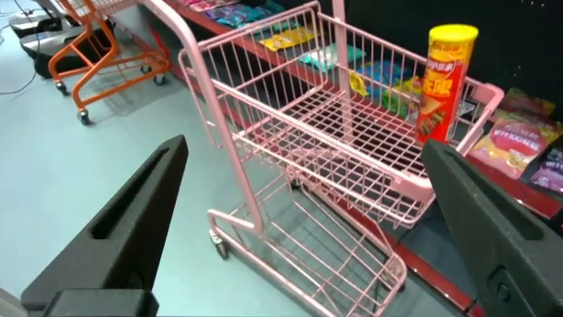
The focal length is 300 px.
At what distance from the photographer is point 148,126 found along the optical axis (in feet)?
5.372

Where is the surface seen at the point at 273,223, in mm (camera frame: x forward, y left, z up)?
(1129, 27, -247)

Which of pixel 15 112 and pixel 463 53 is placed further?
pixel 15 112

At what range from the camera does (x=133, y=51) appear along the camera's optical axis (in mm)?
2260

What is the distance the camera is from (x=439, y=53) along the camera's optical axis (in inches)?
18.70

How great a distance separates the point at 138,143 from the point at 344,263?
3.852ft

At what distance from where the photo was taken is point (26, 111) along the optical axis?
1.812 m

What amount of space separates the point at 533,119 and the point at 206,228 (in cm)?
109.1

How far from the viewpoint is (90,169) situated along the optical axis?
143.4 centimetres

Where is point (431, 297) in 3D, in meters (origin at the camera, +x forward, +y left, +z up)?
(0.944, -0.482, -0.446)

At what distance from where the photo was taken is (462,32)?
0.461m

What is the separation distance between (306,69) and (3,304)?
46.51 inches

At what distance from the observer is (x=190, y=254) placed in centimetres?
108.5

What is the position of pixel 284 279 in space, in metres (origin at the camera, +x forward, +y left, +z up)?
(0.950, -0.012, -0.386)

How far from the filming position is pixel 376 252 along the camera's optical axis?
3.332ft

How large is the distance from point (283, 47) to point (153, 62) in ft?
4.097

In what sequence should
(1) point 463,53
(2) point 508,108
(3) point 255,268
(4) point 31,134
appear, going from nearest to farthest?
(1) point 463,53 → (2) point 508,108 → (3) point 255,268 → (4) point 31,134

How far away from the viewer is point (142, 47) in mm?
2247

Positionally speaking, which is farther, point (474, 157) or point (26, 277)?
point (26, 277)

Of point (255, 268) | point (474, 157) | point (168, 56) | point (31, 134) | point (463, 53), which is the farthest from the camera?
point (168, 56)

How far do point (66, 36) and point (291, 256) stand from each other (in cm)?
209.7

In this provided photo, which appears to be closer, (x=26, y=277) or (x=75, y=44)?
(x=26, y=277)

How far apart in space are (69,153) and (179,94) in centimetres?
66.1
